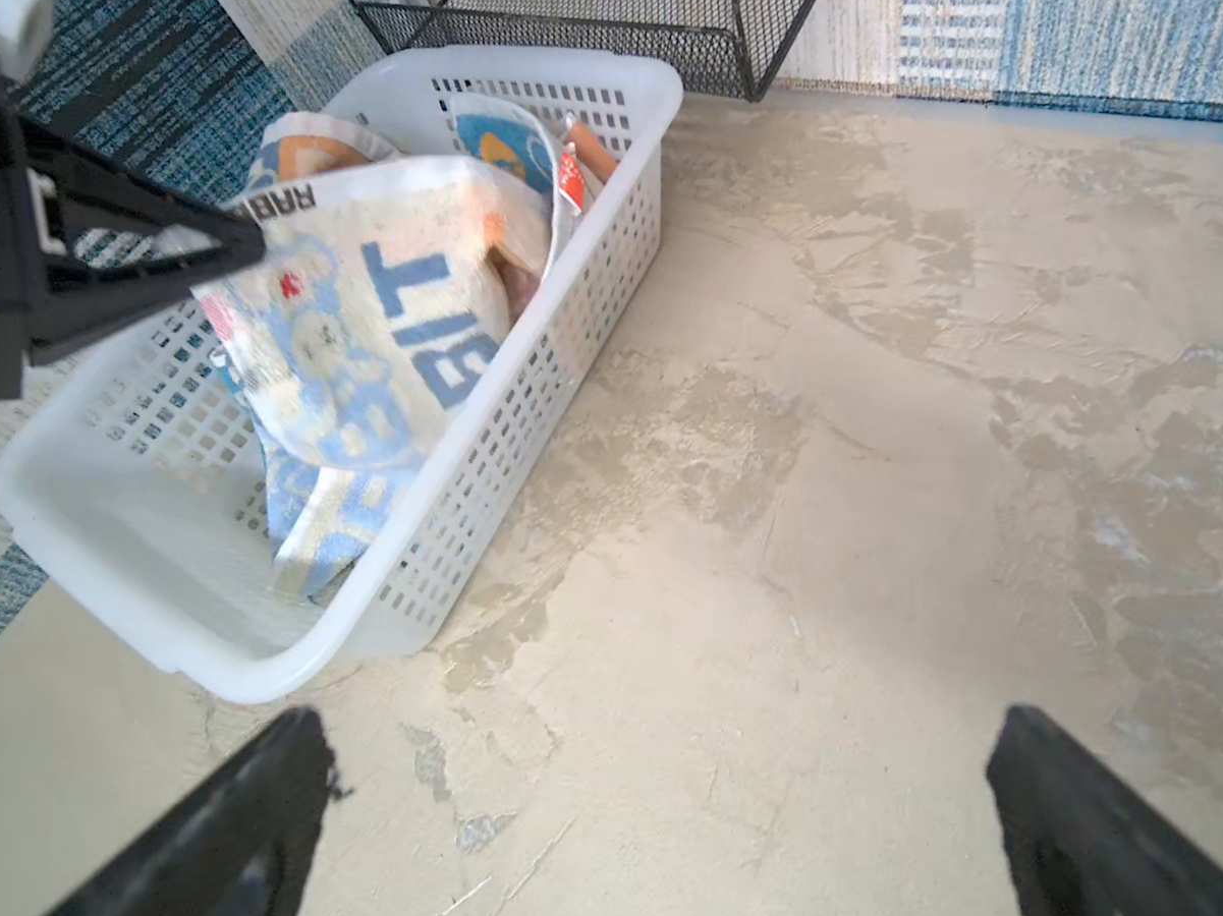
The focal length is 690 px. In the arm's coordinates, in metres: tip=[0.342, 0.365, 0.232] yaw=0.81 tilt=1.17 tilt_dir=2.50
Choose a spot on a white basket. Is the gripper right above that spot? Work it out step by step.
White basket: at (132, 468)
Spot straight below the gripper: (810, 885)
Gap right in the picture ≈ -0.357 m
Gap up in the picture ≈ 0.189 m
Picture right, in the arm's axes = (cos(yaw), sin(yaw)) = (cos(0.81), sin(0.81)) = (0.689, 0.724)
Picture up, in the arm's axes = (-sin(yaw), cos(yaw)) = (-0.724, 0.689)
Move = gap right * picture right + gap up * picture up = -0.357 * (0.689, 0.724) + 0.189 * (-0.724, 0.689) = (-0.383, -0.128) m
New position = tip + move = (0.342, 0.365) + (-0.383, -0.128) = (-0.041, 0.237) m
Distance to move = sqrt((-0.383)^2 + (-0.128)^2) = 0.404 m
Lined up (within 0.02 m)? 0.404 >= 0.02, so no
